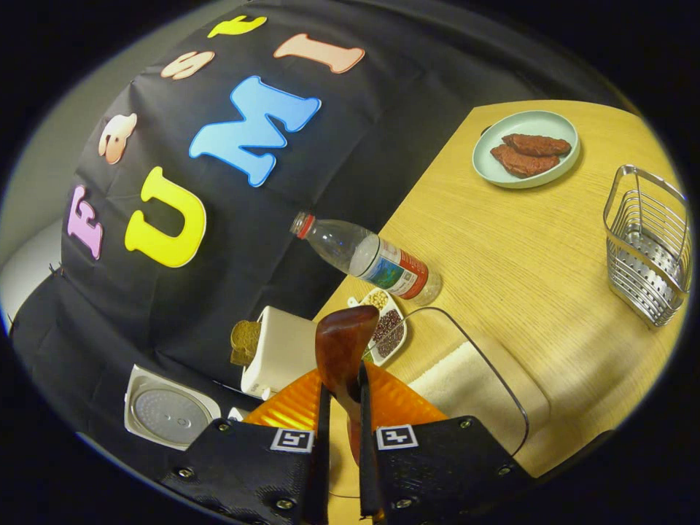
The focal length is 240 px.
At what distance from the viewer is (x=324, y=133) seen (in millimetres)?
563

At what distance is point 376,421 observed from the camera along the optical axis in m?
0.07

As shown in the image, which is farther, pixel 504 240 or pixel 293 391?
pixel 504 240

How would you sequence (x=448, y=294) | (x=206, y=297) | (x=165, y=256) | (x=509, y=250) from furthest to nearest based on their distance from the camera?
1. (x=206, y=297)
2. (x=165, y=256)
3. (x=448, y=294)
4. (x=509, y=250)

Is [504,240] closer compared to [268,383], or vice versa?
[504,240]

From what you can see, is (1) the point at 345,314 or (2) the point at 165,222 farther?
(2) the point at 165,222

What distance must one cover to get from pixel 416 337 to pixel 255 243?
0.57m

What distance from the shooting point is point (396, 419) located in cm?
7.5

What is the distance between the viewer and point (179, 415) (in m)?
0.37

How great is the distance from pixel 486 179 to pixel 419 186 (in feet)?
0.89

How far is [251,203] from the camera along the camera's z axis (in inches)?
24.77

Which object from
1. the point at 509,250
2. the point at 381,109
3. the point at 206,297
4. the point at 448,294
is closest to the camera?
the point at 509,250

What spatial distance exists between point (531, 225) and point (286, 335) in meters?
0.47

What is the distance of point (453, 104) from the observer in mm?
521

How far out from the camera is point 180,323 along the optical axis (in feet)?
2.51

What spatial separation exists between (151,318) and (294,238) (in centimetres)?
81.1

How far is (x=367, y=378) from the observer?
11.3 cm

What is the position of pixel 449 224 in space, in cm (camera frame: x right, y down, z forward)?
(17.9, -7.7, 38.9)

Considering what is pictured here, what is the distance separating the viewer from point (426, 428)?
0.200 feet

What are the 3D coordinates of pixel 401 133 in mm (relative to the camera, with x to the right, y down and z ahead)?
(153, -425, 575)

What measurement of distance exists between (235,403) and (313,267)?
97.7cm

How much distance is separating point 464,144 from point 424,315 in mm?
469

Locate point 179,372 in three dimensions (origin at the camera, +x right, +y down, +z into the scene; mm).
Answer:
(-887, 656, 848)
